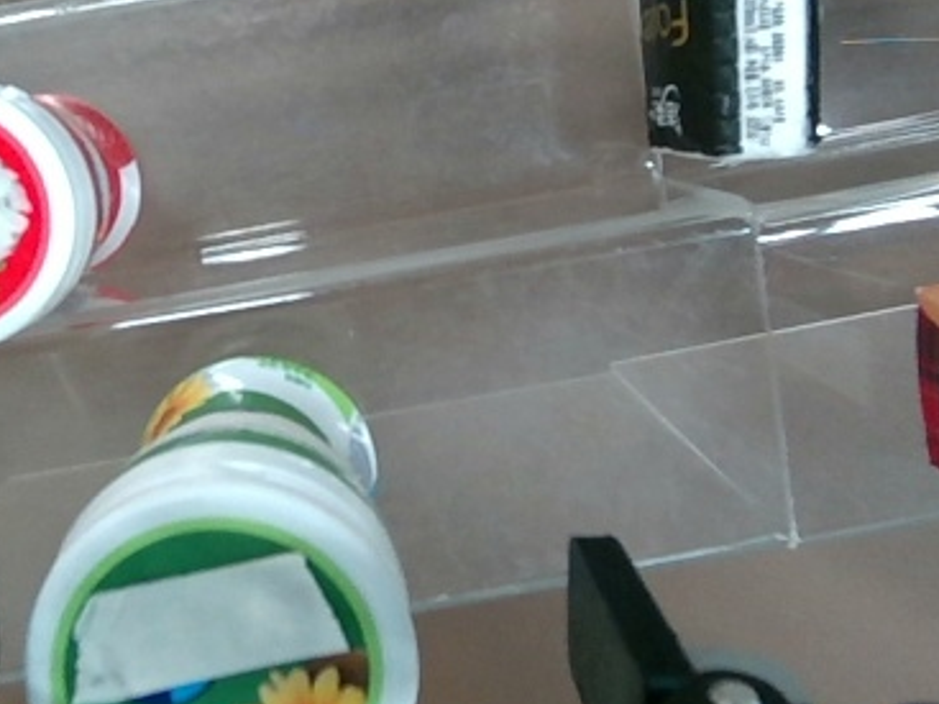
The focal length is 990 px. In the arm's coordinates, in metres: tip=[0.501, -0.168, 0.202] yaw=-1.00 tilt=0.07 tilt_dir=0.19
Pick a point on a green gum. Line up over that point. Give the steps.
Green gum: pixel (221, 633)
Going straight down, the gripper lands at: (285, 550)
Gap right in the image ≈ -0.007 m
Gap up in the image ≈ -0.002 m
Image right, in the arm's axes = (cos(yaw), sin(yaw)) = (cos(-1.00), sin(-1.00)) = (0.540, -0.841)
Image up, in the arm's axes = (-sin(yaw), cos(yaw)) = (0.841, 0.540)
Move = gap right * image right + gap up * image up = -0.007 * (0.540, -0.841) + (-0.002) * (0.841, 0.540) = (-0.005, 0.005) m
Goal = tip + move = (0.501, -0.168) + (-0.005, 0.005) = (0.496, -0.163) m
Length of the move = sqrt((-0.005)^2 + 0.005^2) = 0.007 m
Lined up before moving (within 0.02 m)? 0.007 < 0.02, so yes
